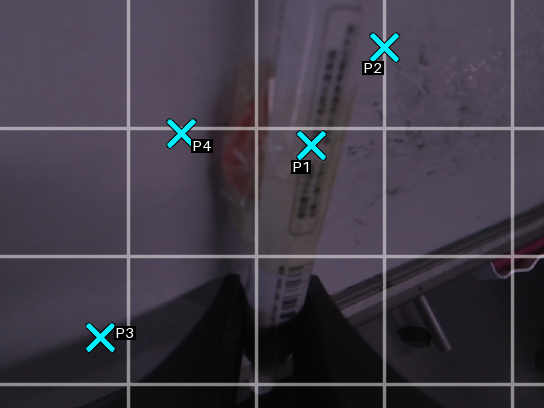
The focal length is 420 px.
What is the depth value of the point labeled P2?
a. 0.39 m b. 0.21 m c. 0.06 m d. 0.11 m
d
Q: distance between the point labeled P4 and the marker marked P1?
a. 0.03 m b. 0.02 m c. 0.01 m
a
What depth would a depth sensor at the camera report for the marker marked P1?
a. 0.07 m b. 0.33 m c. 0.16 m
a
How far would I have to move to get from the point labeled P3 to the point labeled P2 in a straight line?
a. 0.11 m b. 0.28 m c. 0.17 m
a
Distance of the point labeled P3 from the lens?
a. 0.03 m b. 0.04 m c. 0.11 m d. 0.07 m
c
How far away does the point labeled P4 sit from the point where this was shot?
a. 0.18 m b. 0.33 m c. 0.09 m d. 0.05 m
c
